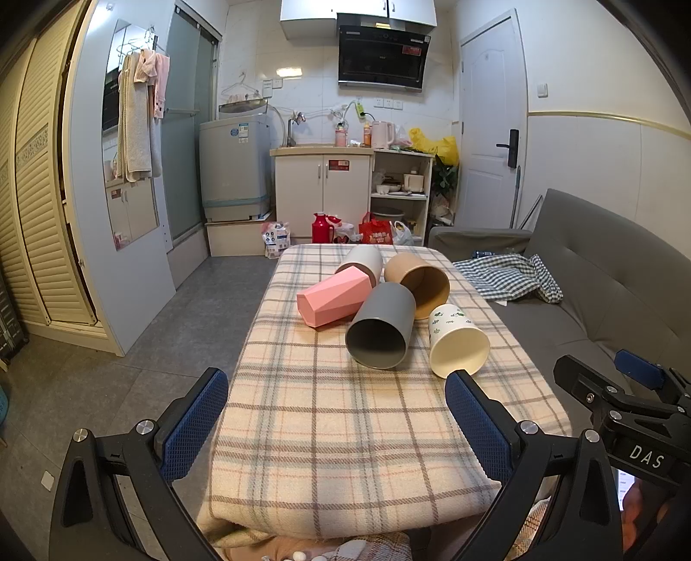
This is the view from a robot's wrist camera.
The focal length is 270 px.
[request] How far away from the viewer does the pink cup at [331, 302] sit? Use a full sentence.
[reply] The camera is separated from the pink cup at [331, 302] by 13.5 in.
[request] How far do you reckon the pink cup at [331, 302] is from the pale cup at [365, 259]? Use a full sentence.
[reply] As the crow flies, the pink cup at [331, 302] to the pale cup at [365, 259] is 4.3 in.
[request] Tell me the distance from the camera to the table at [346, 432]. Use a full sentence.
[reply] Looking through the camera, the table at [346, 432] is about 8.8 in away.
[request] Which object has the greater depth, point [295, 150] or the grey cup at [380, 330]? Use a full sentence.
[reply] Comparing how far point [295, 150] and the grey cup at [380, 330] are from the camera, the farther is point [295, 150].
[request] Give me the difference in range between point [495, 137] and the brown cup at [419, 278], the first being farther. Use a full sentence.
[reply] With the brown cup at [419, 278] set to zero depth, point [495, 137] sits at 34.7 in.
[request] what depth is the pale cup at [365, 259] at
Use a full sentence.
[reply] The depth of the pale cup at [365, 259] is 16.3 in.
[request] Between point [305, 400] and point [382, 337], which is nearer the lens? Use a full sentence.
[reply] Looking at point [382, 337] and point [305, 400], what sits nearer the lens is point [305, 400].
